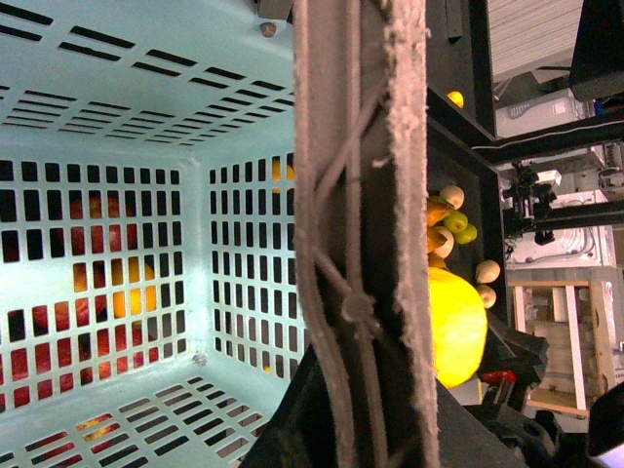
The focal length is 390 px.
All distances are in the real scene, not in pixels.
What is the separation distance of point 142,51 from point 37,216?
18.3cm

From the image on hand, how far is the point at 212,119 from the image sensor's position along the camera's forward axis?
0.913ft

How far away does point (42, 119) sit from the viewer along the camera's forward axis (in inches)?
9.78

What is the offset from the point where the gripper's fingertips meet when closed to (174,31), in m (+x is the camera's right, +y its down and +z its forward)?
(-0.068, -0.110, 0.063)

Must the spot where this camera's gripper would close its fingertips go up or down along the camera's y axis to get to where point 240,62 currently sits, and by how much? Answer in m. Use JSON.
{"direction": "up", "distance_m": 0.111}

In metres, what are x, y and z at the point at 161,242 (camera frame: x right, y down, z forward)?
(-0.140, 0.003, 0.361)

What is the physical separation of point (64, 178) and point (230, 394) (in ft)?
0.74

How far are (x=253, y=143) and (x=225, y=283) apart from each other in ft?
0.45

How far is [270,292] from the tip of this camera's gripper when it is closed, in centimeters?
23.8

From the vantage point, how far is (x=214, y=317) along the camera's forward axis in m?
0.39

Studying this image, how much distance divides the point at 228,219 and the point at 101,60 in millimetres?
193

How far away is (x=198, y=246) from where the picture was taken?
383 millimetres

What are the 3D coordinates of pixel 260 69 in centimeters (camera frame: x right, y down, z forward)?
(-2.7, -9.0, 20.5)

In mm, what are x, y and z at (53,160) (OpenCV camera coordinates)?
(-194, -59, 288)

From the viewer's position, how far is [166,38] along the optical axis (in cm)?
16.9

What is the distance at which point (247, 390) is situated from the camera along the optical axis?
352 mm

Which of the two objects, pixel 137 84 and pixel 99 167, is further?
pixel 99 167

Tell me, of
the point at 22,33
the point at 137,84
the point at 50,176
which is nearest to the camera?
the point at 22,33

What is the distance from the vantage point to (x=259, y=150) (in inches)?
12.66

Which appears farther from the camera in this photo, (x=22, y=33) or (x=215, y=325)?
(x=215, y=325)

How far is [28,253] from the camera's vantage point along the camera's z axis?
0.28 m

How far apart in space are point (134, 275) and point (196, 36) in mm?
237

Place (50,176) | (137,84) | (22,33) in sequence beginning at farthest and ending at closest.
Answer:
(50,176) → (137,84) → (22,33)

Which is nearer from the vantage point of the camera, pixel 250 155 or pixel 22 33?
pixel 22 33

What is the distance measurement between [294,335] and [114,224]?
0.588 ft

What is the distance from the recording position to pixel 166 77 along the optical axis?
207mm
